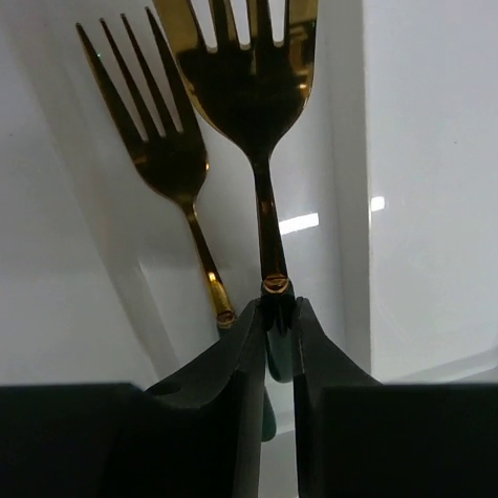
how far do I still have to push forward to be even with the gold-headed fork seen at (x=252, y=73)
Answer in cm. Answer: Close to 2.4 cm.
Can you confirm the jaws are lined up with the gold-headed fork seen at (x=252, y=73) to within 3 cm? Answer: no
